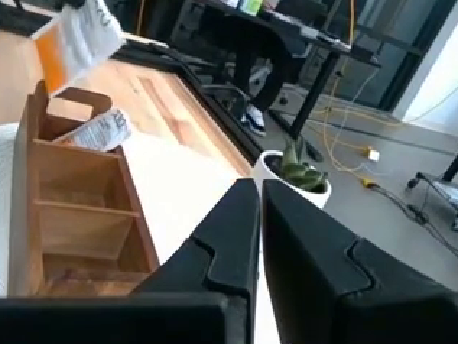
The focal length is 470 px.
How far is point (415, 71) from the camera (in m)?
5.06
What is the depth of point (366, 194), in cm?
304.4
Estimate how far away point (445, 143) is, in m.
4.93
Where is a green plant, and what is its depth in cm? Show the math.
Location: (301, 174)
Edge pixels: (285, 149), (316, 193)
Size in pixels = √((316 − 285)² + (193 − 149)²) = 54 px
Physical size ≈ 5.0 cm
Distance from the camera = focal length × physical size / size in pixels = 470 × 5.0 / 54 = 43.5 cm
